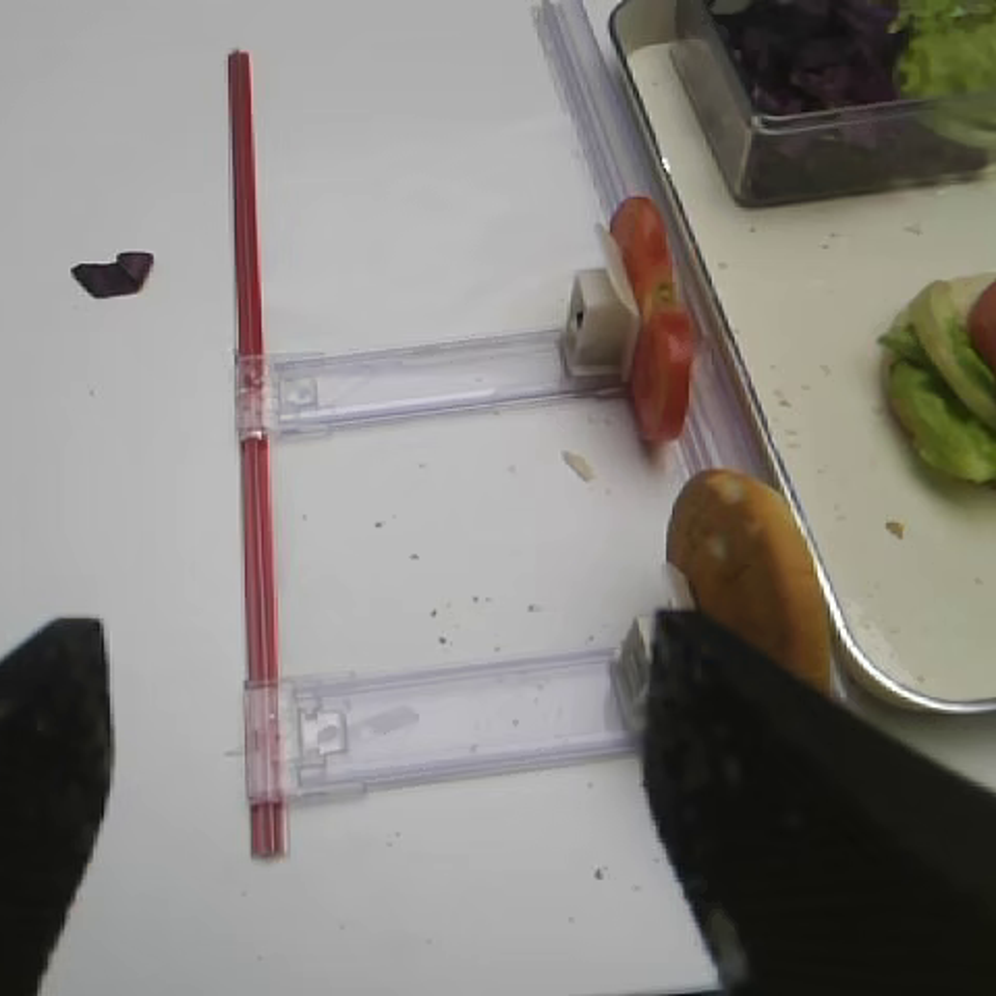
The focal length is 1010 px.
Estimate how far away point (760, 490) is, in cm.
27.3
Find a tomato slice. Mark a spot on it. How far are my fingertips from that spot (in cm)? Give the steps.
Where the fingertips would meet: pixel (380, 684), depth ≈ 12.1 cm
Tomato slice: pixel (662, 362), depth ≈ 34.6 cm
Forward = object depth − fingertip depth = 34.6 − 12.1 = 22.5 cm
Right of the fingertips ≈ 9.8 cm
Down from the fingertips ≈ -5.8 cm
Distance = √(forward² + right² + down²) = √(22.5² + 9.8² + (-5.8)²) = 25.2 cm
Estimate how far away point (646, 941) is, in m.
0.294
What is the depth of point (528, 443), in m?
0.390
